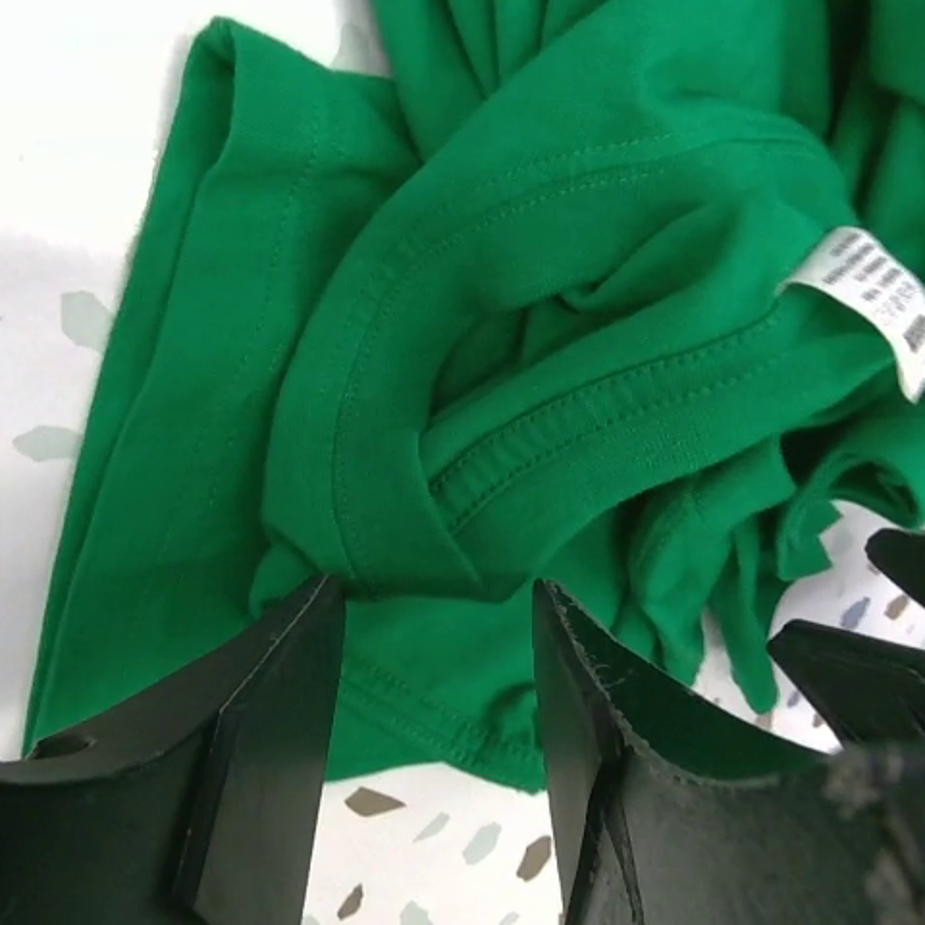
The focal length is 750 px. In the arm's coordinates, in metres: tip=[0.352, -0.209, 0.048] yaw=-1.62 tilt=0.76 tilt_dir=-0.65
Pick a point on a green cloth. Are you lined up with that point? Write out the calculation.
Green cloth: pixel (461, 338)
Where the gripper would land if lowered vertically: (433, 591)
Gap right in the image ≈ 0.015 m
Gap up in the image ≈ 0.048 m
Image right, in the arm's axes = (cos(yaw), sin(yaw)) = (cos(-1.62), sin(-1.62)) = (-0.049, -0.999)
Image up, in the arm's axes = (-sin(yaw), cos(yaw)) = (0.999, -0.049)
Move = gap right × image right + gap up × image up = 0.015 × (-0.049, -0.999) + 0.048 × (0.999, -0.049) = (0.047, -0.017) m
Target = tip + move = (0.352, -0.209) + (0.047, -0.017) = (0.399, -0.226) m
Length of the move = √(0.047² + (-0.017)²) = 0.050 m
Lined up (within 0.02 m)? 0.050 ≥ 0.02, so no
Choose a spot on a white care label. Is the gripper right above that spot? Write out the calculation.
White care label: pixel (852, 268)
Where the gripper would land if lowered vertically: (433, 591)
Gap right in the image ≈ 0.062 m
Gap up in the image ≈ 0.062 m
Image right, in the arm's axes = (cos(yaw), sin(yaw)) = (cos(-1.62), sin(-1.62)) = (-0.049, -0.999)
Image up, in the arm's axes = (-sin(yaw), cos(yaw)) = (0.999, -0.049)
Move = gap right × image right + gap up × image up = 0.062 × (-0.049, -0.999) + 0.062 × (0.999, -0.049) = (0.059, -0.065) m
Target = tip + move = (0.352, -0.209) + (0.059, -0.065) = (0.411, -0.274) m
Length of the move = √(0.059² + (-0.065)²) = 0.088 m
Lined up (within 0.02 m)? 0.088 ≥ 0.02, so no
